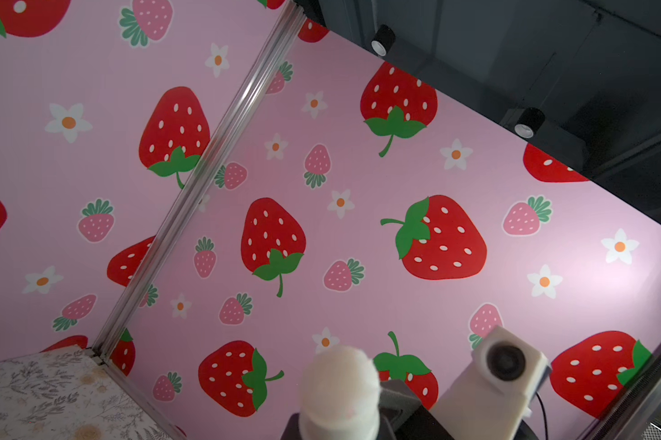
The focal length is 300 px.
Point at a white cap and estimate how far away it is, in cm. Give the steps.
Pixel: (340, 428)
Edges: (300, 404), (377, 405)
Apparent size = sqrt((377 - 300)^2 + (405 - 404)^2) = 77 px
Real size: about 1.7 cm
Depth = focal length * real size / apparent size = 300 * 1.7 / 77 = 6.6 cm
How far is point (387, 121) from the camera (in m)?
0.66
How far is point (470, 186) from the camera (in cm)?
61.8
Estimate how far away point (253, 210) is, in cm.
71.6
